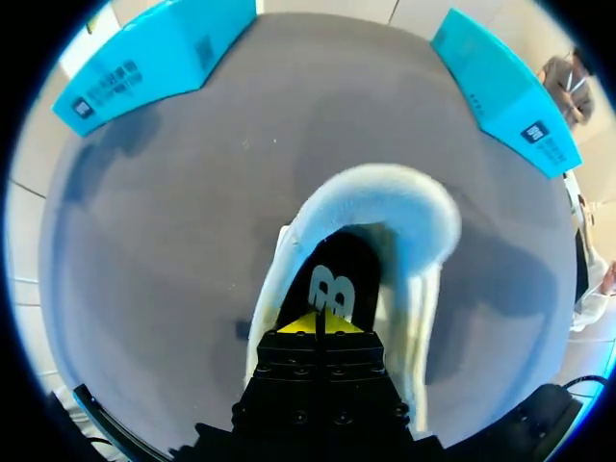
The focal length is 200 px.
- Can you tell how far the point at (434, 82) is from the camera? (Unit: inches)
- Somewhere near 8.6 in.
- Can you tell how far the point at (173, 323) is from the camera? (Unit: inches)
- Somewhere near 5.3 in.
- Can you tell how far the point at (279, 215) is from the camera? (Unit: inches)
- Somewhere near 6.3 in.
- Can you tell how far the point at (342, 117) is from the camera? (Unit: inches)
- Somewhere near 7.2 in.
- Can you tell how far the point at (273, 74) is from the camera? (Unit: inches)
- Somewhere near 7.3 in.
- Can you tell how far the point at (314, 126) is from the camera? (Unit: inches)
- Somewhere near 6.9 in.
